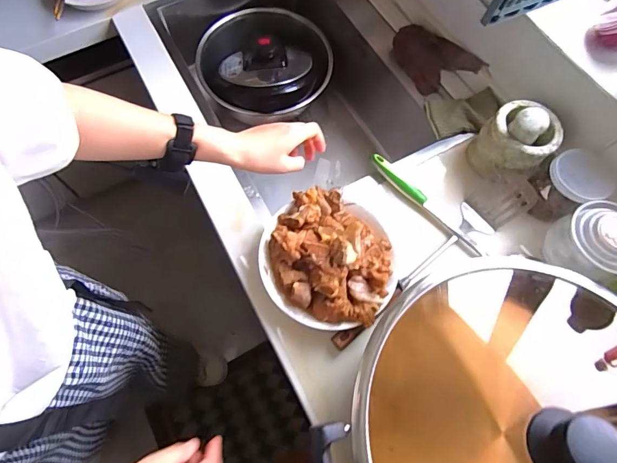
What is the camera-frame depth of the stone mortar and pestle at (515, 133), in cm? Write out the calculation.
Edge pixels: (469, 143), (562, 142)
Actual size across the line of sight: about 15.0 cm
Apparent size = sqrt((562 - 469)^2 + (143 - 142)^2) = 93 px
Focal length: about 400 px
Distance = focal length * actual size / apparent size = 400 * 15.0 / 93 = 64.5 cm
